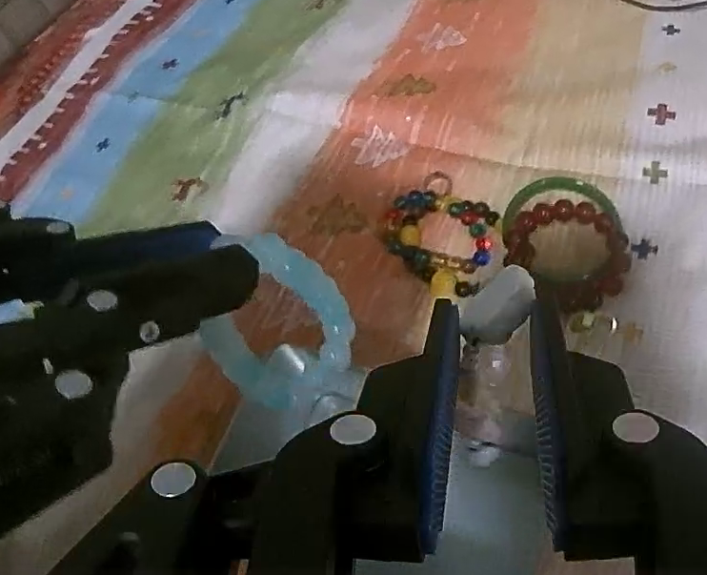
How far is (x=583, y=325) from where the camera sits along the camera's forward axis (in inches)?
11.72

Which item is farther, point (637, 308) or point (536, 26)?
point (536, 26)

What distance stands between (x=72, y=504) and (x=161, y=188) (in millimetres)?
247

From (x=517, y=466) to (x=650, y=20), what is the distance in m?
0.38

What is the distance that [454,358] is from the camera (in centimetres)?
10.6

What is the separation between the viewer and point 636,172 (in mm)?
335

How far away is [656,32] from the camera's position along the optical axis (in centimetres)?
39.6

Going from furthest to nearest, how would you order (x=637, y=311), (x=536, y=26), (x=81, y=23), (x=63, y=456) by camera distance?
1. (x=81, y=23)
2. (x=536, y=26)
3. (x=637, y=311)
4. (x=63, y=456)

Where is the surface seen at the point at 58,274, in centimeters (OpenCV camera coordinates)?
(-7.4, 0.0, 13.4)

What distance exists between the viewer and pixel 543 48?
0.42 metres

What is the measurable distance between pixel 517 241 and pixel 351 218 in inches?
4.23

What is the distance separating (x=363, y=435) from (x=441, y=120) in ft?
1.16

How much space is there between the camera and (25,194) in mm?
495

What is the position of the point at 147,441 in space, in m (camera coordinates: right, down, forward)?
(-0.124, 0.092, 0.323)

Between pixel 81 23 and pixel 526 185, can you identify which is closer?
pixel 526 185

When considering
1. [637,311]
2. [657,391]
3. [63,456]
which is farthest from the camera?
[637,311]

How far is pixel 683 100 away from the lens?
0.35 meters

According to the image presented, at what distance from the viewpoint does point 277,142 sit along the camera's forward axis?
0.43 m

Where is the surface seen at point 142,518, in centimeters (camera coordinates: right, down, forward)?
(-3.0, 3.2, 7.3)

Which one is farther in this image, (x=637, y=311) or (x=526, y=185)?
(x=526, y=185)

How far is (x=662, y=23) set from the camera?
39.9 centimetres

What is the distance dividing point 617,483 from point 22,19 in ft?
2.85

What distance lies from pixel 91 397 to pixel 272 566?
49 mm
